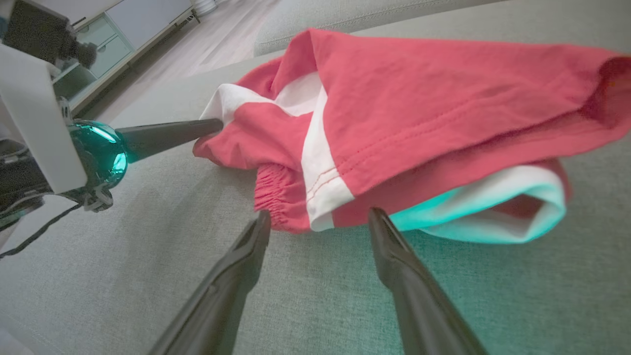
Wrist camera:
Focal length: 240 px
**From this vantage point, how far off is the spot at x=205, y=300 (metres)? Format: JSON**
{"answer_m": 0.065}

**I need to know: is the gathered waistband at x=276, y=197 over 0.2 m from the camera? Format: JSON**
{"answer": false}

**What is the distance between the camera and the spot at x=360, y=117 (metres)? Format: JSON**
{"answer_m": 0.112}

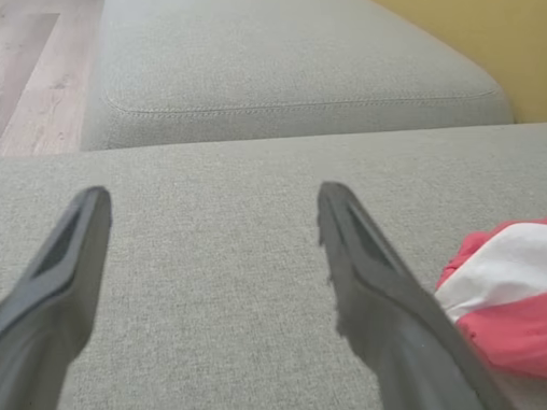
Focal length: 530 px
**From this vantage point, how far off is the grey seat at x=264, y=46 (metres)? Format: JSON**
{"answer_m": 0.712}

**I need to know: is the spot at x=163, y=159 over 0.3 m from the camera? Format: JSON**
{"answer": true}

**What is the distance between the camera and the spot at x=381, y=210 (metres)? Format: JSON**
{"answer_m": 0.366}

